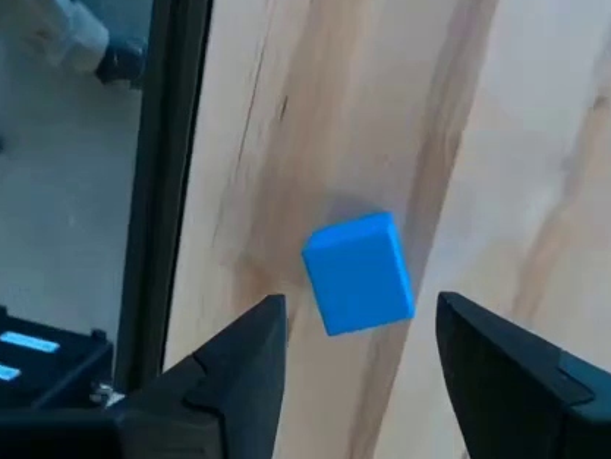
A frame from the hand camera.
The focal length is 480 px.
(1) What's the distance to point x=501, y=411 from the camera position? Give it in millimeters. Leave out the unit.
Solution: 74
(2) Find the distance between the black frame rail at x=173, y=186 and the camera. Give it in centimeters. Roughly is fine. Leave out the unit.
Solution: 19
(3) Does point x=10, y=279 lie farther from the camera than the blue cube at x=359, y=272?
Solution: yep
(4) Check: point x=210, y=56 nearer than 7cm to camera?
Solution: nope
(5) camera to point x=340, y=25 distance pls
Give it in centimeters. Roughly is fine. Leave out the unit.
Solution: 16
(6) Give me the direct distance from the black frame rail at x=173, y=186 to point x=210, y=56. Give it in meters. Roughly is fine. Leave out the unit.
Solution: 0.05
